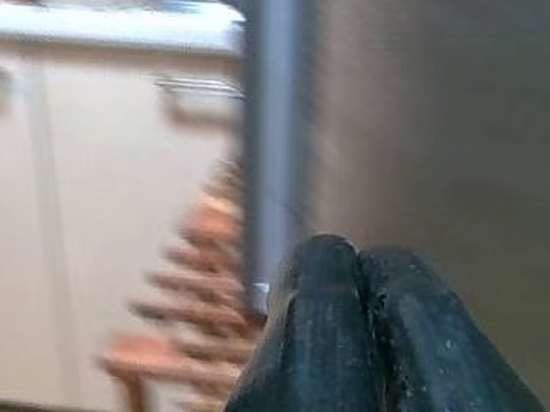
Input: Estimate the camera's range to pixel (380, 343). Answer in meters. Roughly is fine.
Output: 0.07 meters
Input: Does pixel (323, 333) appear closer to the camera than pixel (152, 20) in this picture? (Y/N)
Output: Y
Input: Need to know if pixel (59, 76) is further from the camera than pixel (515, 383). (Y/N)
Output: Y
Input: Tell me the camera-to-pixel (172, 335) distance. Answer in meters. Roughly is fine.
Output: 0.46 meters
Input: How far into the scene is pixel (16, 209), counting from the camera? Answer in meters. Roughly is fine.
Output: 0.94 meters
